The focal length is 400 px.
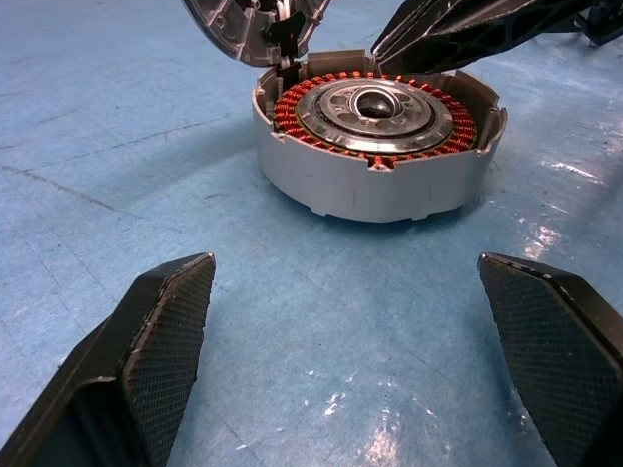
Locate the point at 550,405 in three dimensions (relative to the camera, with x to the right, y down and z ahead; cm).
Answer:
(4.5, 3.2, 7.3)

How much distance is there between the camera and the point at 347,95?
150mm

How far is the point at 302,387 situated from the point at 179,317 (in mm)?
36

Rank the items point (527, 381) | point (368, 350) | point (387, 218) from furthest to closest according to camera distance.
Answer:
point (387, 218) > point (368, 350) > point (527, 381)

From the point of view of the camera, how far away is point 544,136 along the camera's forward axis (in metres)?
0.190

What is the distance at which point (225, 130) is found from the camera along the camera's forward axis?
0.595ft

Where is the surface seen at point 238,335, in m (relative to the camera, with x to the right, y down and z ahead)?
(-0.019, 0.027, 0.105)

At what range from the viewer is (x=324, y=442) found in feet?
0.285

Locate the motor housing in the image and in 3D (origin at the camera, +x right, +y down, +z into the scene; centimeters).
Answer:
(378, 143), at (2.2, -3.0, 13.0)

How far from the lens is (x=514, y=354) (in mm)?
88

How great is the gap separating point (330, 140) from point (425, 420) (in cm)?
8.7

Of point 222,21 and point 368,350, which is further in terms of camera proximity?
point 222,21

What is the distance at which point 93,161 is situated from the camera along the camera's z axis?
16.0 centimetres

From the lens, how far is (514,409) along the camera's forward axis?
0.093m

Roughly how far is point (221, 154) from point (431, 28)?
0.094 metres

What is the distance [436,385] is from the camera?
9.7 centimetres

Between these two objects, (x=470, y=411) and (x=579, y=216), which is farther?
(x=579, y=216)

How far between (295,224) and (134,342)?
8.0 cm
